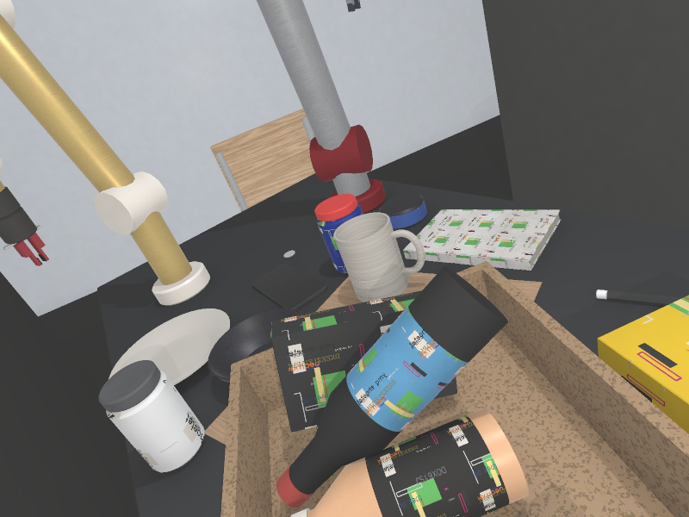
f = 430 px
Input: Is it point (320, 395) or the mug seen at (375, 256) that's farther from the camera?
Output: mug seen at (375, 256)
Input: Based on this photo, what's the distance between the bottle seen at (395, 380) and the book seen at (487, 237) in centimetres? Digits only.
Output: 38.4
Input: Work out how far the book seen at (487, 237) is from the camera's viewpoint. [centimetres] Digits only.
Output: 62.7
